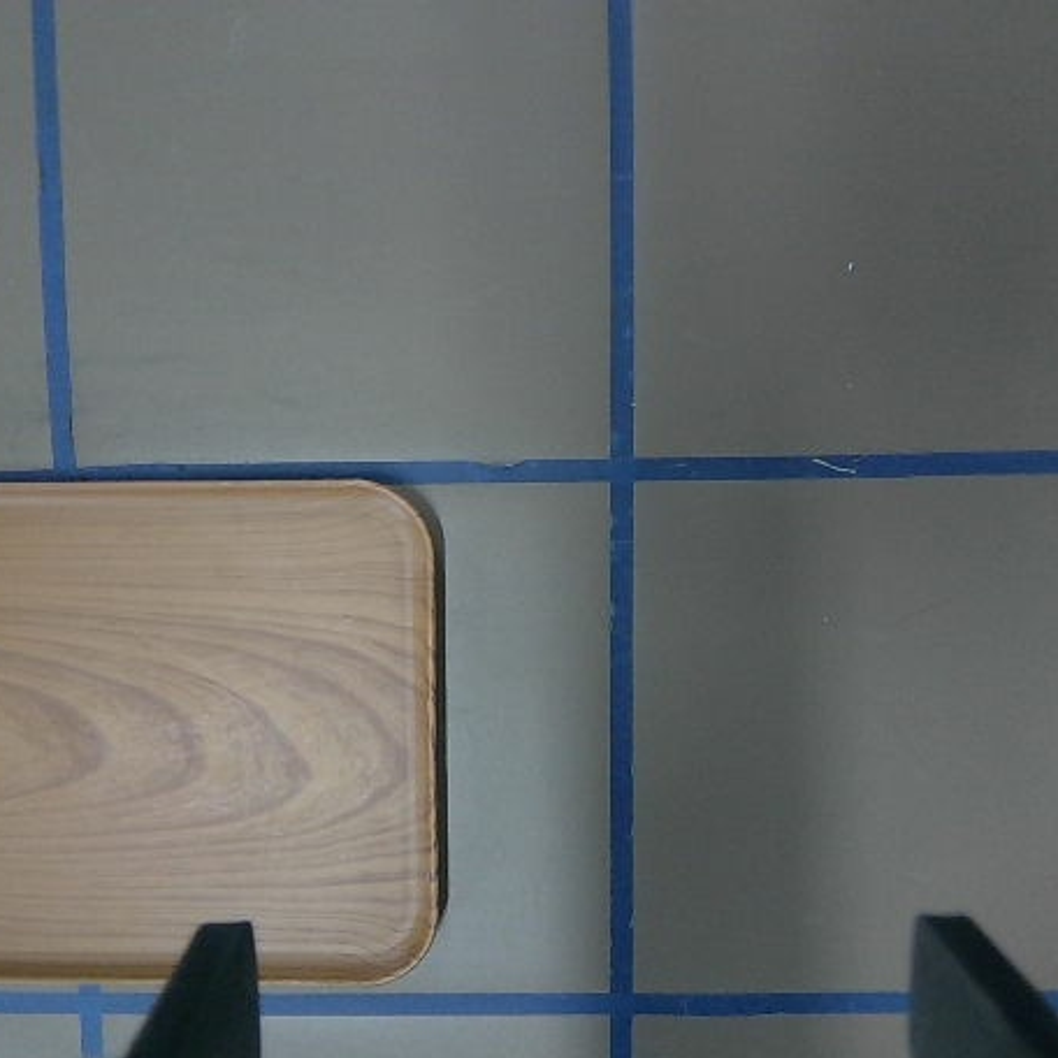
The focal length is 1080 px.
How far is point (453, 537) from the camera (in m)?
0.47
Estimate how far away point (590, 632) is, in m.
0.47
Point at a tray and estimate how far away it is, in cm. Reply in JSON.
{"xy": [66, 725], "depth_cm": 48.2}
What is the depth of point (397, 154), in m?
0.46
